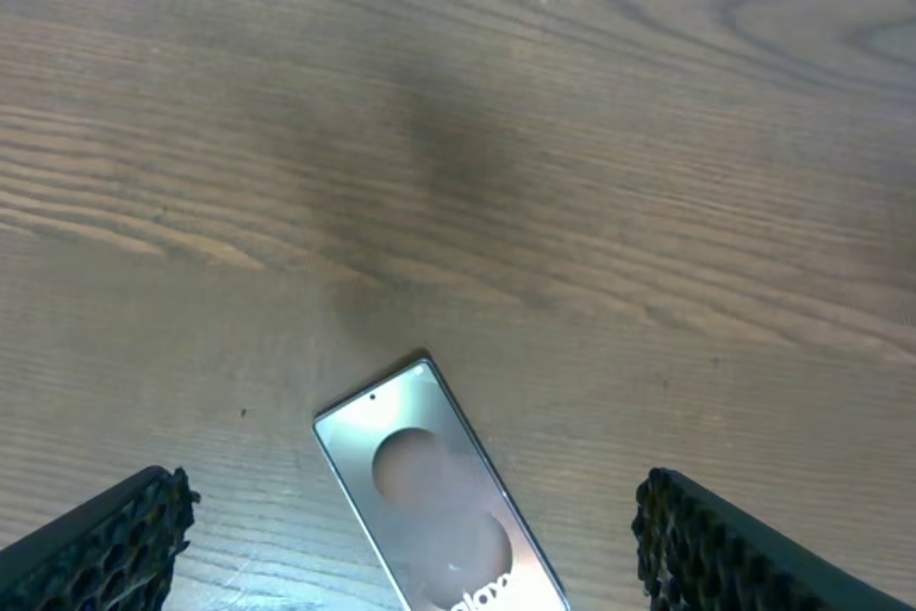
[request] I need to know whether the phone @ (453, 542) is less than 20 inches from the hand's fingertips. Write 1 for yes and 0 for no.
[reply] 1
